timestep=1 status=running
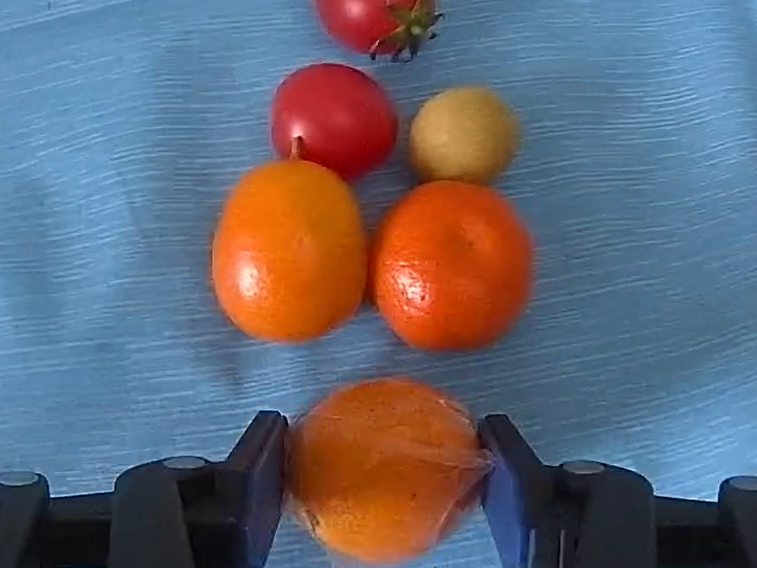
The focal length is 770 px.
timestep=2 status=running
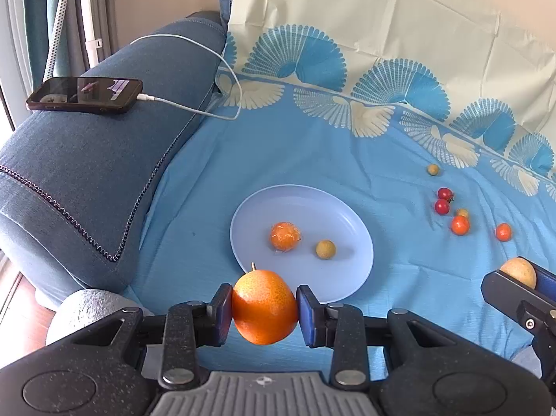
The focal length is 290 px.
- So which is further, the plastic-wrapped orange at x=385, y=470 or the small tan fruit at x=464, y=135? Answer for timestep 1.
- The small tan fruit
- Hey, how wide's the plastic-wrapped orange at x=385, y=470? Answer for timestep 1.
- Approximately 1.4 inches
